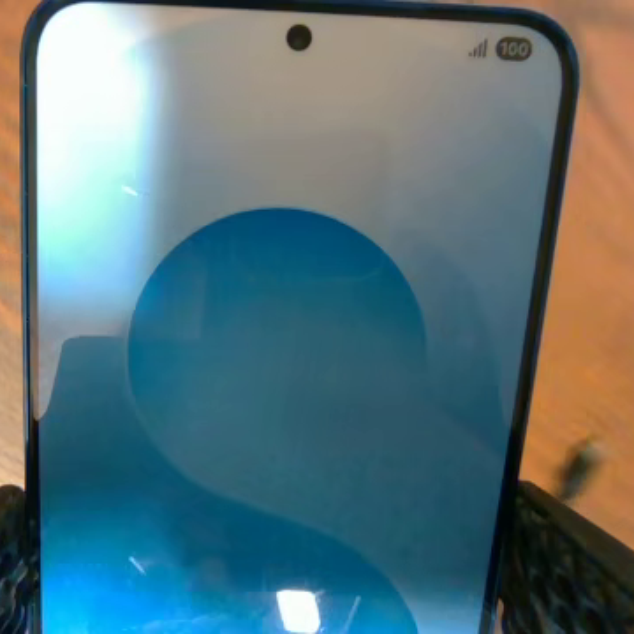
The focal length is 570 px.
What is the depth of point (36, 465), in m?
0.085
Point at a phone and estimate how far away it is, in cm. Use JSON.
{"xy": [293, 155], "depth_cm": 7.5}
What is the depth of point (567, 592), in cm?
6.8
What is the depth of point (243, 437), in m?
0.083
